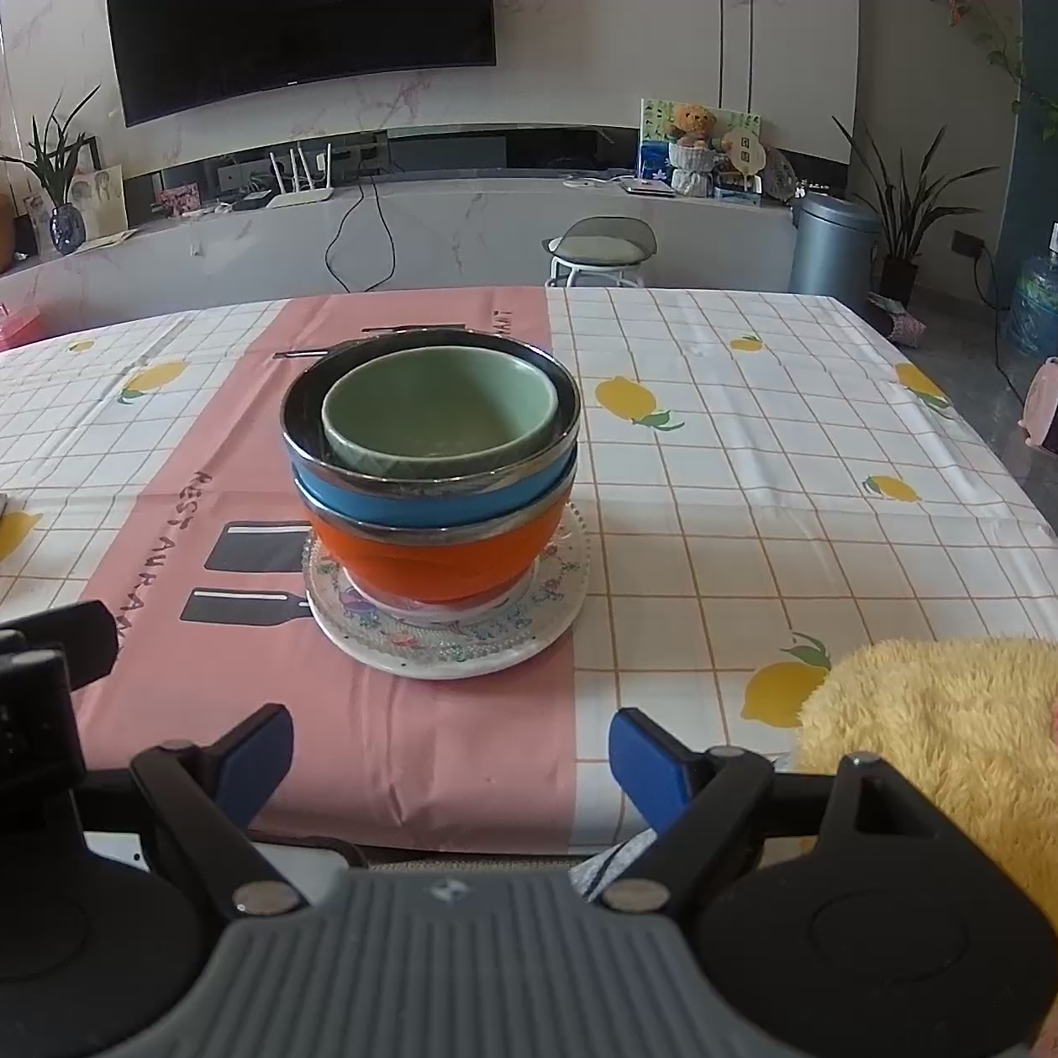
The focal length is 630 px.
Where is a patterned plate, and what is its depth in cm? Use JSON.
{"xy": [521, 628], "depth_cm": 28.6}
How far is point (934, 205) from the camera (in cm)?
132.7
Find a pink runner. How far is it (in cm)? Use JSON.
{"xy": [470, 764], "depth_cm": 25.4}
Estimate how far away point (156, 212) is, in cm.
177.2
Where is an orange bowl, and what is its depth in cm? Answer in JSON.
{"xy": [442, 571], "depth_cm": 24.8}
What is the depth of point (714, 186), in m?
1.502
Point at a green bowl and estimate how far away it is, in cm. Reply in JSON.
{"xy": [432, 411], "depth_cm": 28.3}
